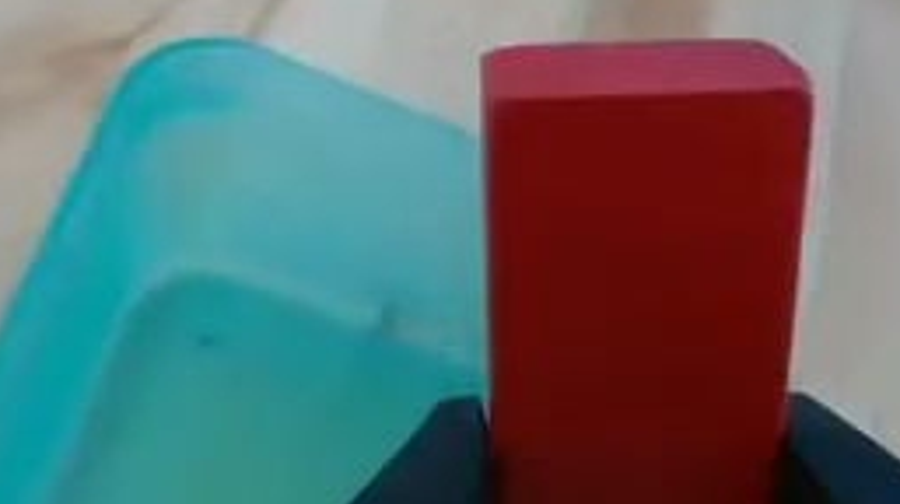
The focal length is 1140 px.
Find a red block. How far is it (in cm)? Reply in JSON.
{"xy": [646, 131], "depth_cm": 8.3}
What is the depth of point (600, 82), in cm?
8.5
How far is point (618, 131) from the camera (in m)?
0.08
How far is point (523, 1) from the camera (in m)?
0.32
